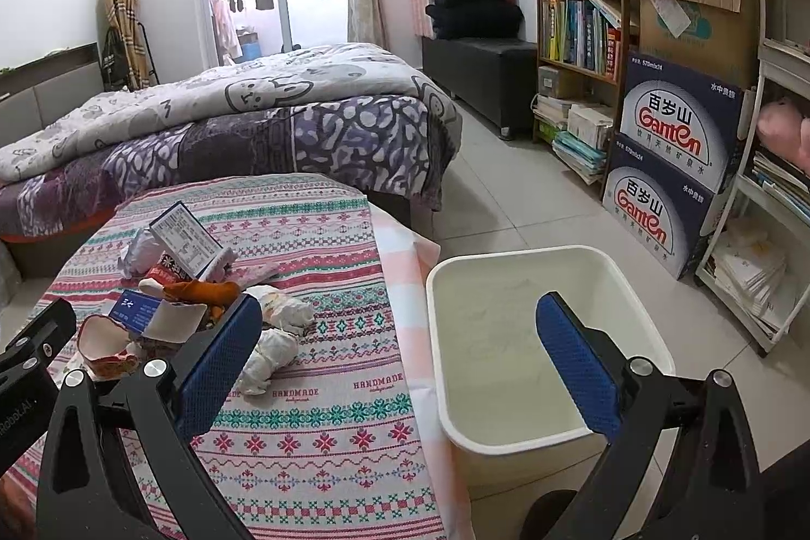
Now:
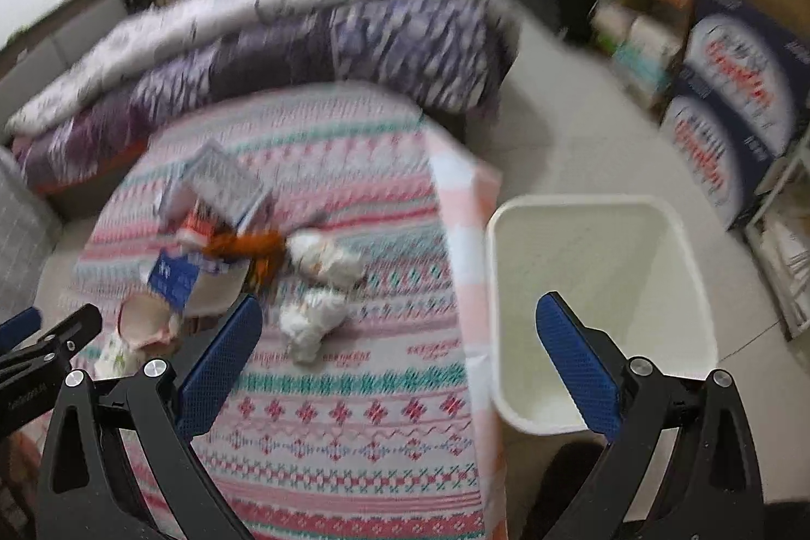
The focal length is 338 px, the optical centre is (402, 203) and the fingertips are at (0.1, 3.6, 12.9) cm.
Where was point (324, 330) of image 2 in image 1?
[274, 365]
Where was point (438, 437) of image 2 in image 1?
[388, 464]
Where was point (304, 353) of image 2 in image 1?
[254, 386]
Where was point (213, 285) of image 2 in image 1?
[173, 316]
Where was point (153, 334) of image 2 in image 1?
[112, 354]
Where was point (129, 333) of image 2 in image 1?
[89, 351]
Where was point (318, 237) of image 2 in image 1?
[271, 289]
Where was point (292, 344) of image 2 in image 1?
[243, 377]
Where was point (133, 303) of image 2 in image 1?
[95, 323]
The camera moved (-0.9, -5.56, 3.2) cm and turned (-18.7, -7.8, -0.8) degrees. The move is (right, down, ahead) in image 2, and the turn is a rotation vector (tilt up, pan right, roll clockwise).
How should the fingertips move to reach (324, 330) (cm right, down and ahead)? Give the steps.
Match in image 1: (274, 365)
Lens distortion: too large to triangulate
Depth by eye: about 25.5 cm
Right of the camera: about -6.3 cm
Down from the camera: about 10.3 cm
Offset = (right, down, depth) - fingertips = (-6.3, 10.3, 25.5) - (0.1, 3.6, 12.9) = (-6.4, 6.7, 12.6) cm
Between the fingers? no
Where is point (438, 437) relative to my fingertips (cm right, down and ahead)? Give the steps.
Match in image 1: (388, 464)
Lens distortion: significant, but it mostly cancels in the depth
With the camera's turn undone = (388, 464) rotated by (18.7, 7.8, 0.8) degrees = (431, 320)
Shift in y = 320 - 437 = -117 px
Pixels from centre = 320 - 203 = 117 px
Depth = (focal length * move down - pixels from centre * move ahead) / shift = (338 * (-5.56) - 117 * 3.2) / (-117) = (-1879.28 - 374.4) / (-117) = -2253.68 / (-117) = 19.3 cm
Right of the camera: about 2.5 cm
Down from the camera: about 16.3 cm
Offset = (right, down, depth) - fingertips = (2.5, 16.3, 19.3) - (0.1, 3.6, 12.9) = (2.4, 12.7, 6.4) cm
Between the fingers? no
